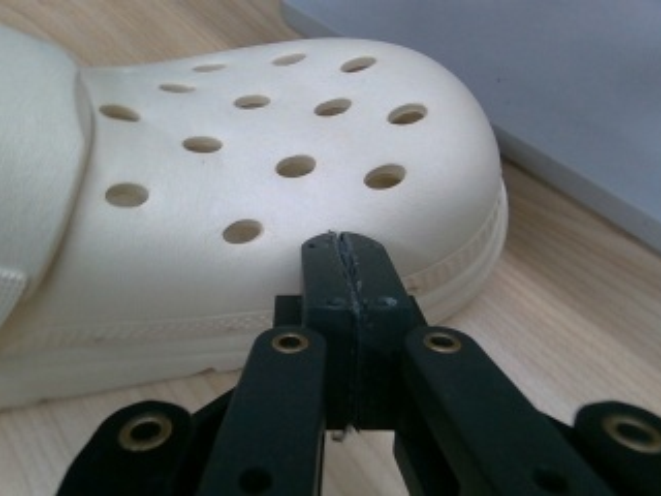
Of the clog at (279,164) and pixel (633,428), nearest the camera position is pixel (633,428).
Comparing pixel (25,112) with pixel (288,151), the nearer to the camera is pixel (25,112).
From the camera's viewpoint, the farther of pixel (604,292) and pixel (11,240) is pixel (604,292).
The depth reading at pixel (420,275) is 0.12 m.
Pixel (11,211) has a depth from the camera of 0.09 m.
